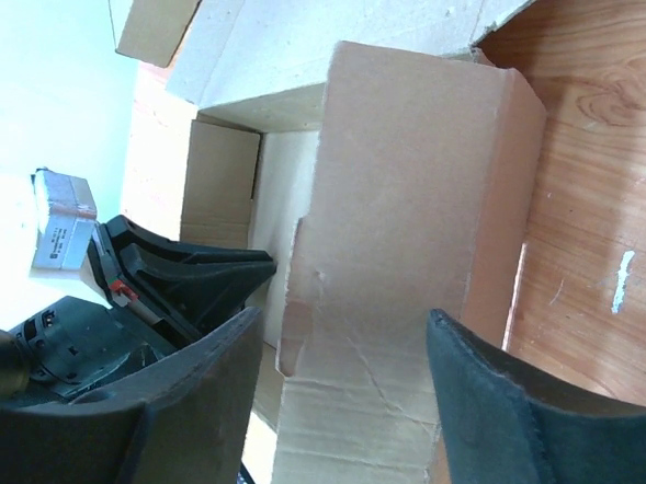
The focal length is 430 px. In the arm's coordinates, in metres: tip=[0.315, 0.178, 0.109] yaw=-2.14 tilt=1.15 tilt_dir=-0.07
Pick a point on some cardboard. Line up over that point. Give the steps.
Cardboard: at (410, 230)
Going straight down, the gripper lands at: (362, 314)
Offset right in the picture ≈ 0.015 m
Offset up in the picture ≈ 0.031 m
Picture right, in the arm's axes = (cos(yaw), sin(yaw)) = (cos(-2.14), sin(-2.14)) = (-0.539, -0.842)
Picture up, in the arm's axes = (-sin(yaw), cos(yaw)) = (0.842, -0.539)
Move = offset right × picture right + offset up × picture up = 0.015 × (-0.539, -0.842) + 0.031 × (0.842, -0.539) = (0.018, -0.029) m
Goal = tip + move = (0.315, 0.178) + (0.018, -0.029) = (0.333, 0.149) m
Length of the move = √(0.018² + (-0.029)²) = 0.034 m
Lined up before the move (within 0.02 m)? 0.034 ≥ 0.02, so no
